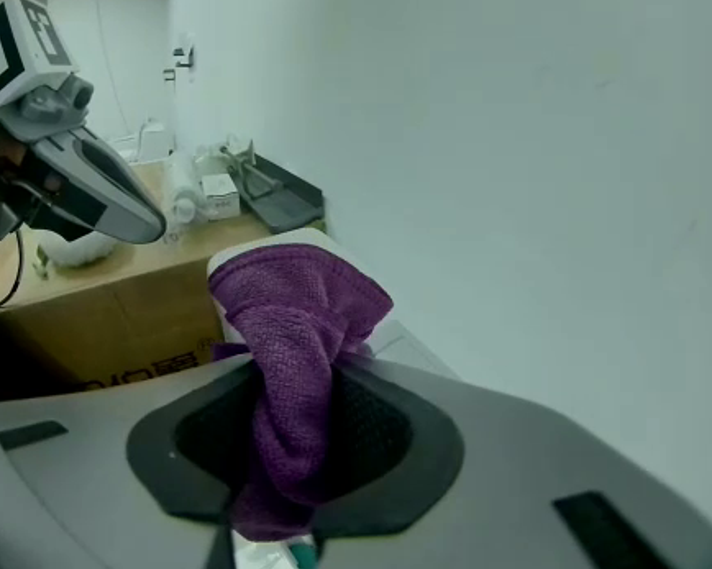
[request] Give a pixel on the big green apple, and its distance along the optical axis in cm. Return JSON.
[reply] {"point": null, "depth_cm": null}
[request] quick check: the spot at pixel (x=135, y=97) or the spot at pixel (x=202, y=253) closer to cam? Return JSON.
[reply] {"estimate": "spot at pixel (x=202, y=253)"}
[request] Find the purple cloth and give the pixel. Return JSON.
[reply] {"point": [302, 299]}
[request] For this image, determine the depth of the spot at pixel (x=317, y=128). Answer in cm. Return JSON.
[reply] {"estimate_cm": 34.2}
